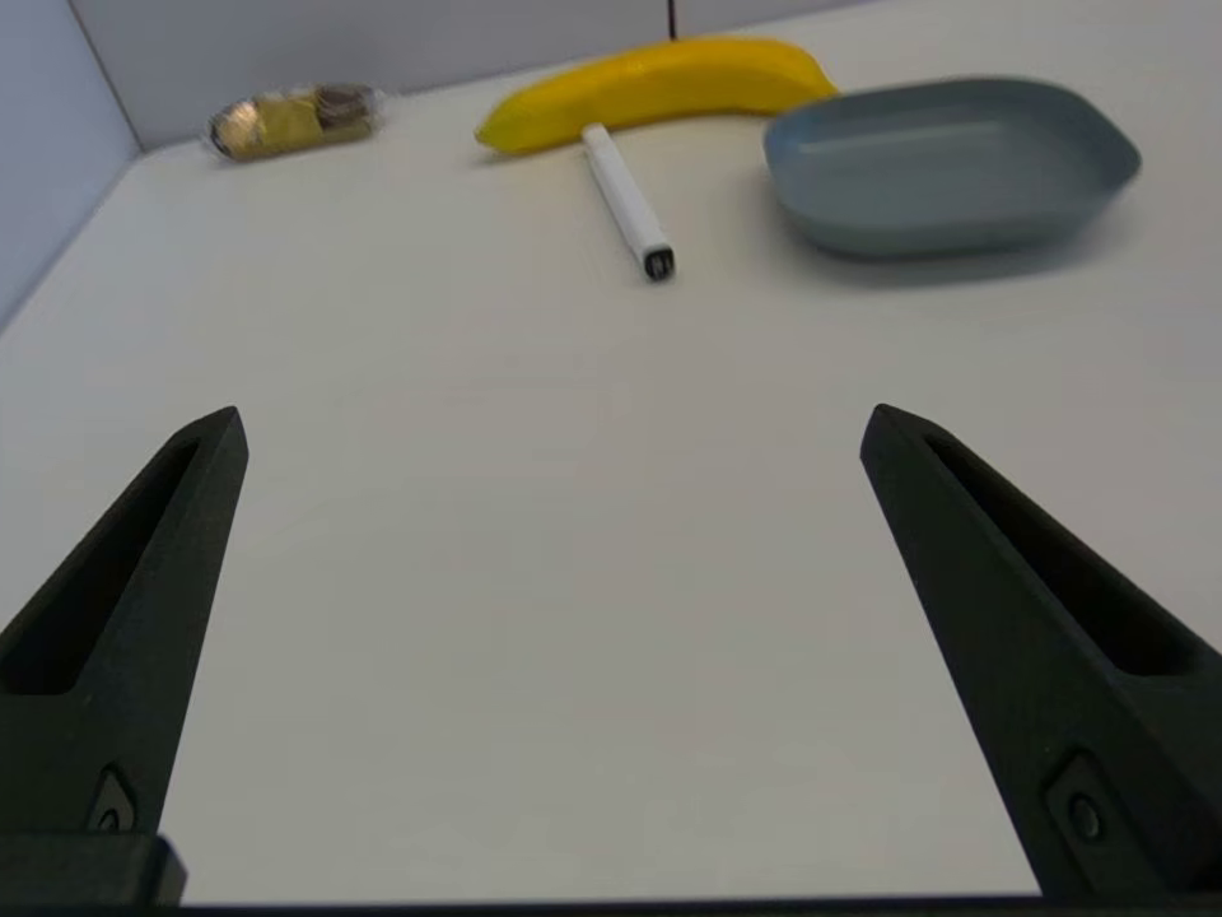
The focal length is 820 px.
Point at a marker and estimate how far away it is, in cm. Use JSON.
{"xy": [629, 208], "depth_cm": 38.9}
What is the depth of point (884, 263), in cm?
33.8
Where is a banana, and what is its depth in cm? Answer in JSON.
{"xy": [663, 80], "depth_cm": 46.2}
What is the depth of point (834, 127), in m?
0.399
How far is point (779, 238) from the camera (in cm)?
36.7
